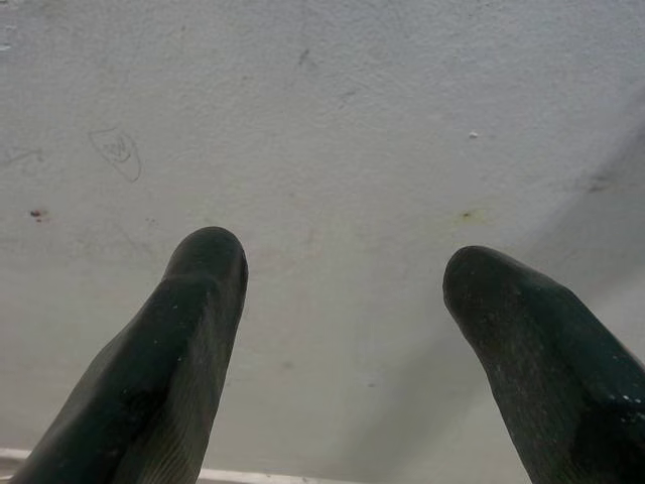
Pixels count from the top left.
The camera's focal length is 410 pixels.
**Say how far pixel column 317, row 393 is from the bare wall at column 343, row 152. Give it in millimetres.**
292 mm

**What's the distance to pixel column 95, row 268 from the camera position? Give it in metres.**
0.361 m

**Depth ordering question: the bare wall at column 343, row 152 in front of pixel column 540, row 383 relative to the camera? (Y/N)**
N

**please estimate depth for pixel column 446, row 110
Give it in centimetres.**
24.2 cm

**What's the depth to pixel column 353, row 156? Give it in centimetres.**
26.6 cm

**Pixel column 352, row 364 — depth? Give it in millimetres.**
412 mm

